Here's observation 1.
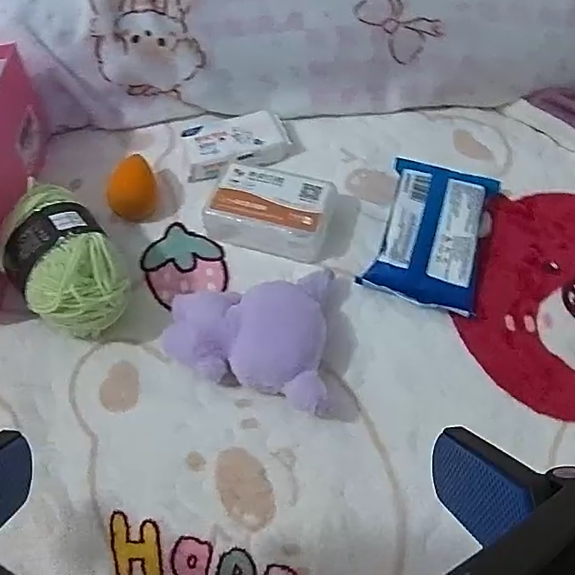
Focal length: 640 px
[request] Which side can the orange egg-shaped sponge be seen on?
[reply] Left
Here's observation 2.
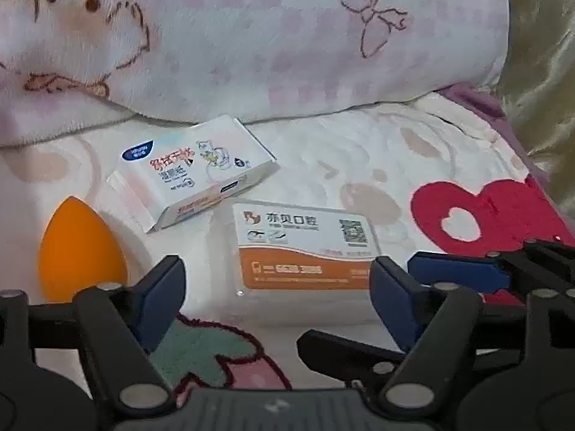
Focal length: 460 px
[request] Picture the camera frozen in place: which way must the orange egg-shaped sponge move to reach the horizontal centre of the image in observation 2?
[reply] Right
